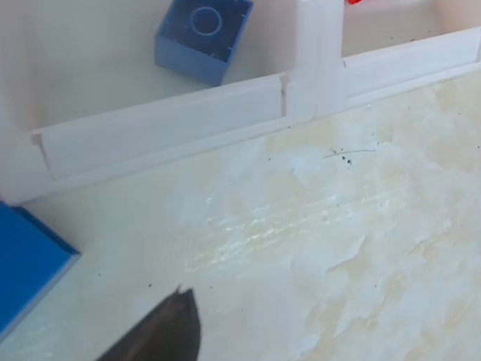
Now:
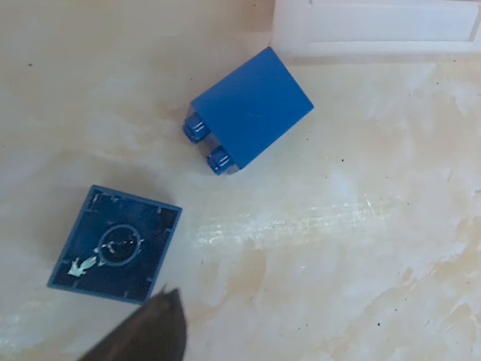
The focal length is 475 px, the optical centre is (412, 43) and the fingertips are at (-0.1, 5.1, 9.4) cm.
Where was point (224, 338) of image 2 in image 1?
out of view
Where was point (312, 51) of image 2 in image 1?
[68, 184]
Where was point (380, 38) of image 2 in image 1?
[159, 147]
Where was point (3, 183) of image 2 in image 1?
out of view
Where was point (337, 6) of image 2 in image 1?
[83, 130]
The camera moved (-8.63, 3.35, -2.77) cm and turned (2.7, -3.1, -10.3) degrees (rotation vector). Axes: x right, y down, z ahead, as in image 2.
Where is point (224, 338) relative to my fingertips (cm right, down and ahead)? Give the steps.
Same point in image 1: out of view, so can't triangulate
Depth by eye ≈ 19.6 cm
Right of the camera ≈ -7.8 cm
Down from the camera ≈ 11.4 cm
Offset = (right, down, depth) − fingertips = (-7.8, 11.4, 19.6) − (-0.1, 5.1, 9.4) = (-7.7, 6.3, 10.2) cm
Between the fingers? no
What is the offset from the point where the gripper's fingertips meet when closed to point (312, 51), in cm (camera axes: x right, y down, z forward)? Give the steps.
Same point in image 1: (68, 184)
Lens distortion: small
Corrected for the turn = (68, 184) rotated by (-2.7, 3.1, 10.3) degrees = (81, 142)
Shift in x = 81 − 312 = -231 px
Pixels from centre = 81 − 412 = -331 px
Depth = (focal length × move right − pixels from centre × move ahead) ÷ shift = (475 × (-8.63) − (-331) × (-2.77)) ÷ (-231) = (-4099.25 − 916.87) ÷ (-231) = -5016.12 ÷ (-231) = 21.7 cm
Right of the camera = (x − centre x) × depth ÷ focal length = (312 − 412) × 21.7 ÷ 475 = -4.6 cm
Down from the camera = (y − centre y) × depth ÷ focal length = (51 − 43) × 21.7 ÷ 475 = 0.4 cm
Offset = (right, down, depth) − fingertips = (-4.6, 0.4, 21.7) − (-0.1, 5.1, 9.4) = (-4.5, -4.7, 12.3) cm
Between the fingers? no
